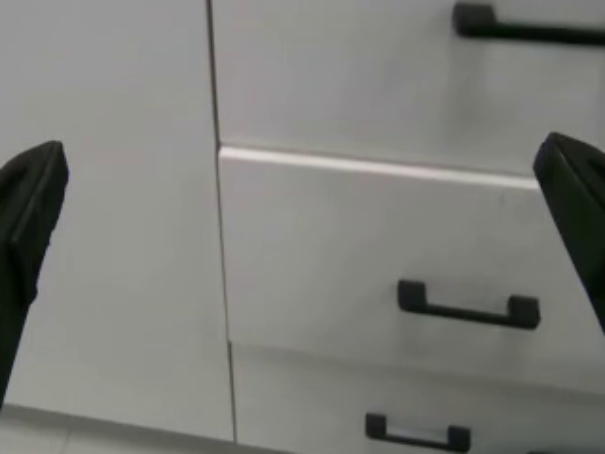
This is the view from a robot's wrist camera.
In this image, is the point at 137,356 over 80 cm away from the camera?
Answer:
no
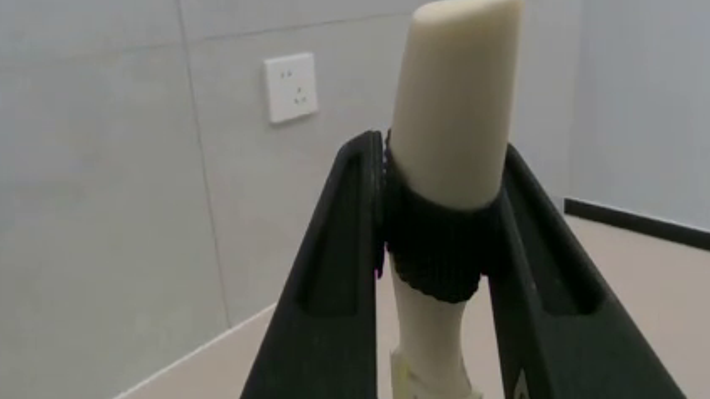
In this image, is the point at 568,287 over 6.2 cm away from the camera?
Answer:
yes
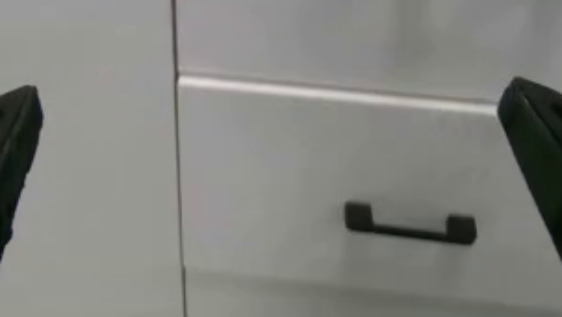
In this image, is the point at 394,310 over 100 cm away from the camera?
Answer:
no
